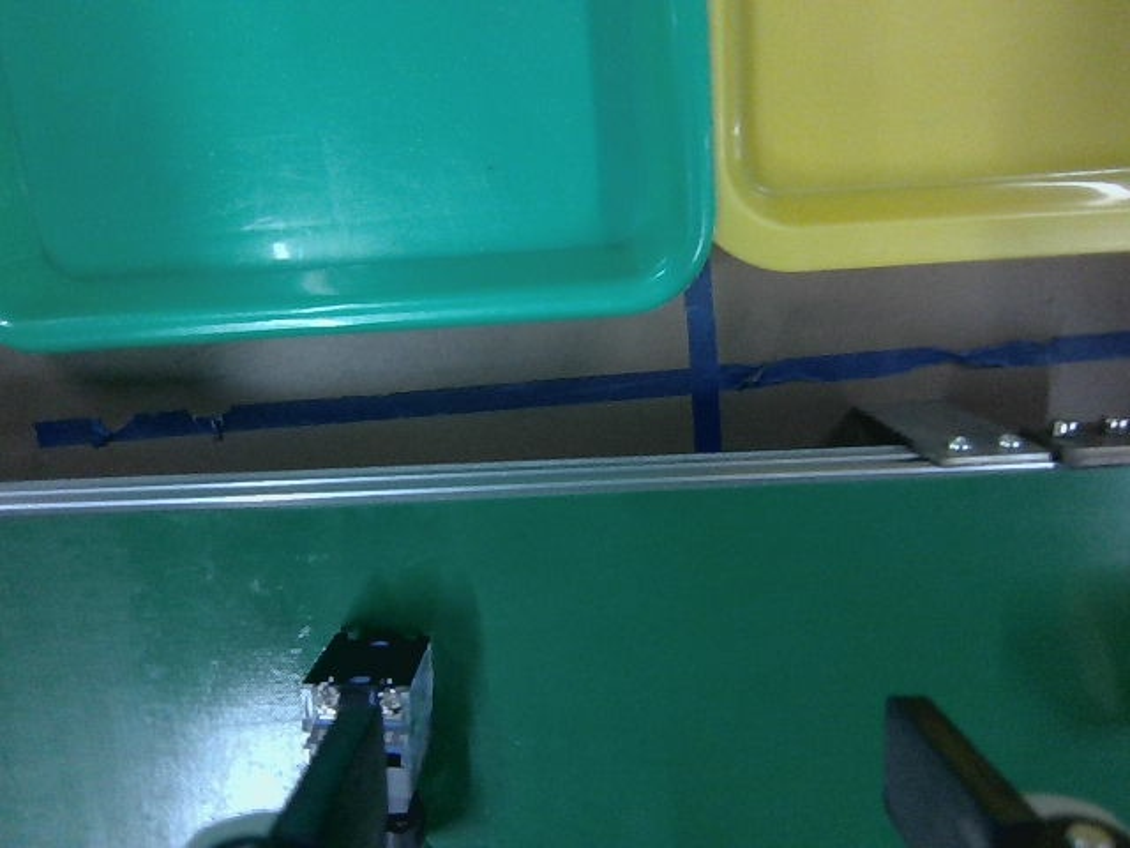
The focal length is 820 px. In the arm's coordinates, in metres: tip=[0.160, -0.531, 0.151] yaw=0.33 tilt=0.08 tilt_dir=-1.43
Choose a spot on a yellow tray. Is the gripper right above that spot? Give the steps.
Yellow tray: at (892, 131)
Where the gripper would land: (613, 563)
Gap right in the picture ~ 0.095 m
Gap up in the picture ~ 0.128 m
Picture right, in the arm's axes = (cos(yaw), sin(yaw)) = (cos(0.33), sin(0.33)) = (0.946, 0.324)
Picture up, in the arm's axes = (-sin(yaw), cos(yaw)) = (-0.324, 0.946)
Move = gap right * picture right + gap up * picture up = 0.095 * (0.946, 0.324) + 0.128 * (-0.324, 0.946) = (0.048, 0.152) m
New position = tip + move = (0.160, -0.531) + (0.048, 0.152) = (0.208, -0.379) m
Length of the move = sqrt(0.048**2 + 0.152**2) = 0.159 m
Lined up (within 0.02 m)? 0.159 >= 0.02, so no
